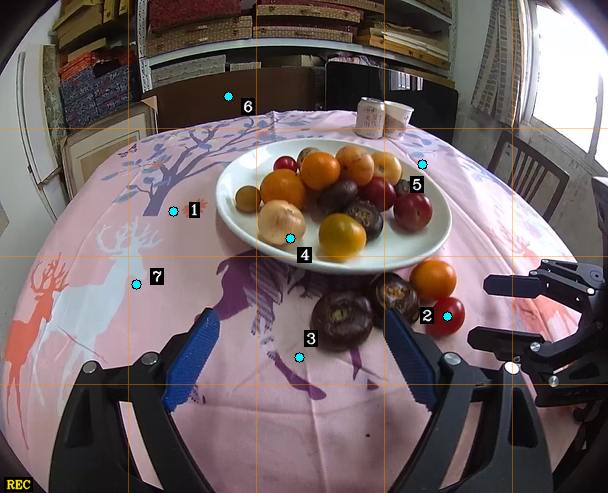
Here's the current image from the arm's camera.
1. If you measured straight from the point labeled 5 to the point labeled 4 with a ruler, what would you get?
331mm
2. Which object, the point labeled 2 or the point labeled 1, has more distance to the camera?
the point labeled 1
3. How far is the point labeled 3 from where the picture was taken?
143mm
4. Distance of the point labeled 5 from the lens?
369mm
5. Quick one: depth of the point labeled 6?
943mm
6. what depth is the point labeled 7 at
171mm
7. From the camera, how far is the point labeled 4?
185mm
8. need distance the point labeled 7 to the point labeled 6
1127mm
